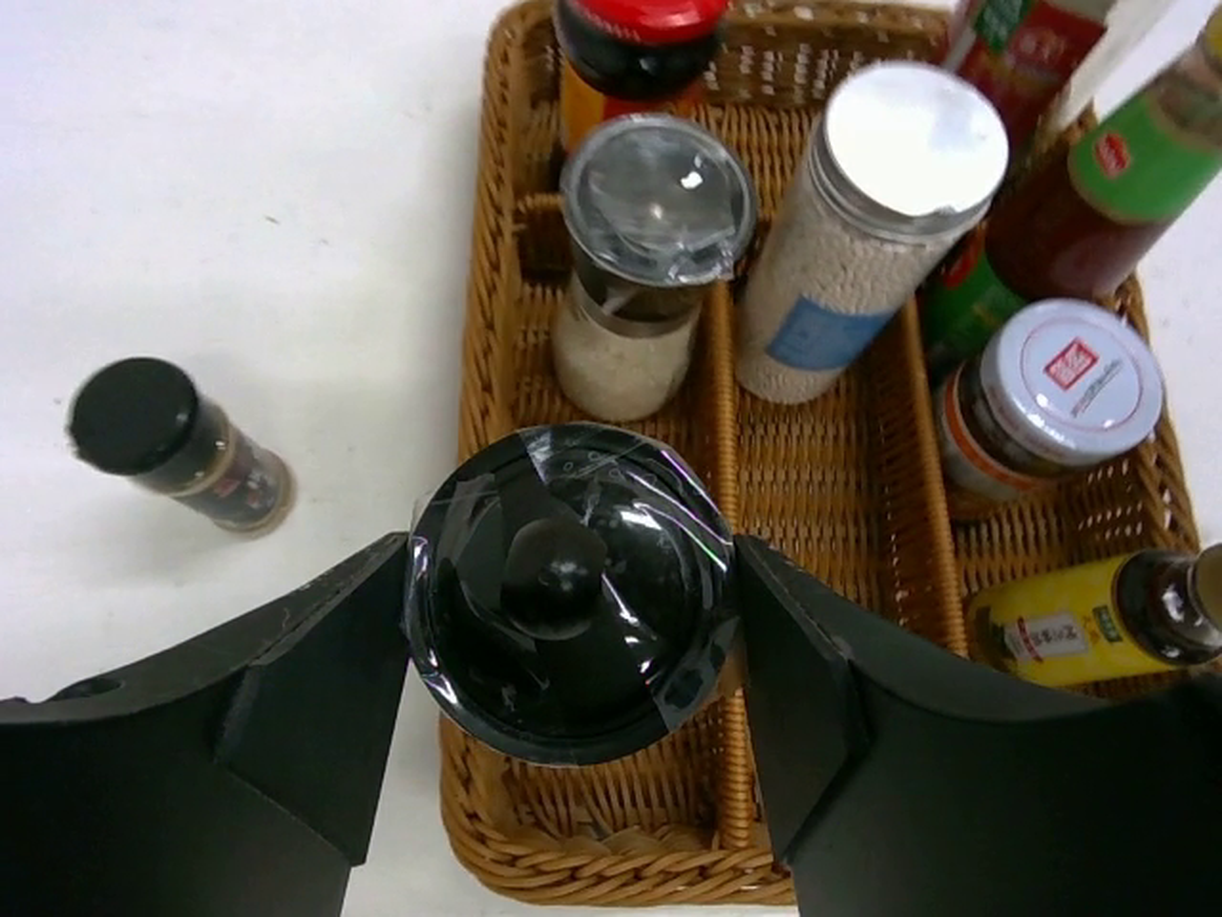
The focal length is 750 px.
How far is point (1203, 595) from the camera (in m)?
0.213
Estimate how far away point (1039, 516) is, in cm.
35.0
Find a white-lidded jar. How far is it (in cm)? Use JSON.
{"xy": [902, 170], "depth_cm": 22.2}
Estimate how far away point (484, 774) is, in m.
0.255
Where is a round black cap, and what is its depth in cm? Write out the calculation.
Location: (134, 411)
Edge pixels: (87, 461), (179, 369)
Size in the image = √((179 − 87)² + (461 − 369)²) = 130 px
Actual size ≈ 4.0 cm
Distance = focal length × actual size ÷ size in the image = 750 × 4.0 ÷ 130 = 23.1 cm
